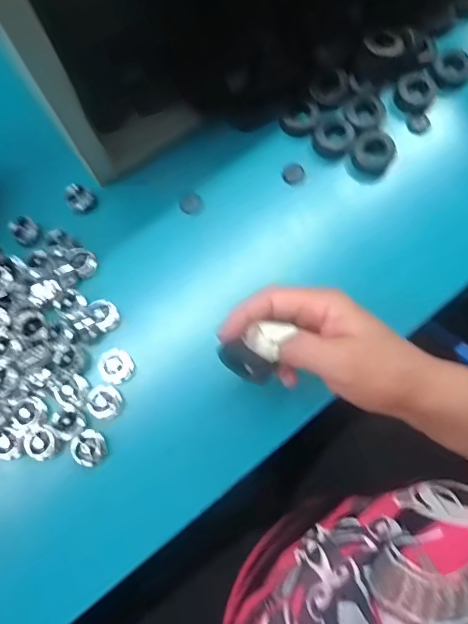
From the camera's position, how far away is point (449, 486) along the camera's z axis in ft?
0.910

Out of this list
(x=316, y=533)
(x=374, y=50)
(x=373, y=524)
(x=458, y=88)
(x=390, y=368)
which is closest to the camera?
(x=390, y=368)

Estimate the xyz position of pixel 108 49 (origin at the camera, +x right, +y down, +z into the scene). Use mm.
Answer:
(-111, -231, 369)

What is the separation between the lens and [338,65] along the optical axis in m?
0.410

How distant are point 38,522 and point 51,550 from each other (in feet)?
0.081

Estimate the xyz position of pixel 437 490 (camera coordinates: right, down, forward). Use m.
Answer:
(0.124, 0.108, 0.274)

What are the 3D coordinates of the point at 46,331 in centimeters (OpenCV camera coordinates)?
(-15.5, 1.6, 35.5)

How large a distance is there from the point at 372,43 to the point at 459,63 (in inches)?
3.95

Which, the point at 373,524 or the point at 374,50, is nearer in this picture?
the point at 373,524

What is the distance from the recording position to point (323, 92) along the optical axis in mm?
403

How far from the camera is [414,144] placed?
0.414 m

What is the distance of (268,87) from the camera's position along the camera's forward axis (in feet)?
1.339

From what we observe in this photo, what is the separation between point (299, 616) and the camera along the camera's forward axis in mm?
272

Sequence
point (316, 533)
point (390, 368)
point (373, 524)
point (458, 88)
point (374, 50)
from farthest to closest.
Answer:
point (458, 88) > point (374, 50) > point (316, 533) > point (373, 524) > point (390, 368)

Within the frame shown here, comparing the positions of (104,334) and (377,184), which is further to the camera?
(377,184)

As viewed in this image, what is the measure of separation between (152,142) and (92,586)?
383 millimetres

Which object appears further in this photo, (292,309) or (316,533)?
(316,533)

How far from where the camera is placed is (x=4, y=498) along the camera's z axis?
1.184 ft

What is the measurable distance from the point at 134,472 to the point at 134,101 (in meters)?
0.326

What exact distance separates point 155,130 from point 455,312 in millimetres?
420

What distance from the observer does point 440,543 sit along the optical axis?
9.42 inches

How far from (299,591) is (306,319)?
17.3cm

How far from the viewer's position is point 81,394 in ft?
1.141
